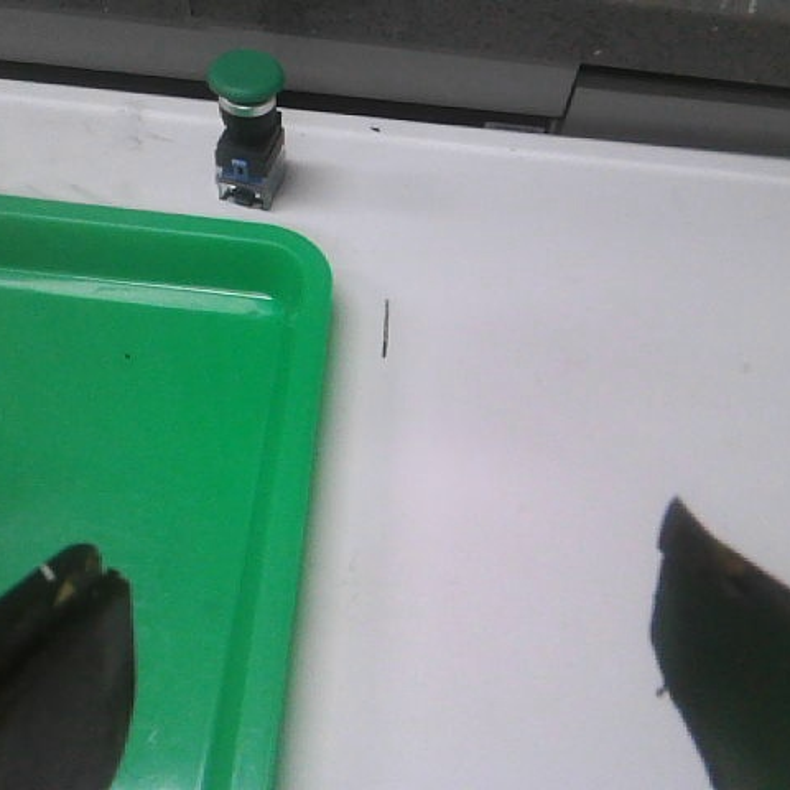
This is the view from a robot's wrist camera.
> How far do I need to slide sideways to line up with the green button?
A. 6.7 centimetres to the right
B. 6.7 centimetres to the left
B
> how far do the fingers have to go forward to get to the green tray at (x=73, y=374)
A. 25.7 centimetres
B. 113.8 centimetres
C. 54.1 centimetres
A
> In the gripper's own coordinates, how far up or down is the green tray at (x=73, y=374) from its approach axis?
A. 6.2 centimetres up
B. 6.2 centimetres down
B
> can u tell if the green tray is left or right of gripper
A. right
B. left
B
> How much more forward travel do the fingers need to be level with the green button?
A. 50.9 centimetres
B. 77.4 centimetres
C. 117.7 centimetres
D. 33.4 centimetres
D
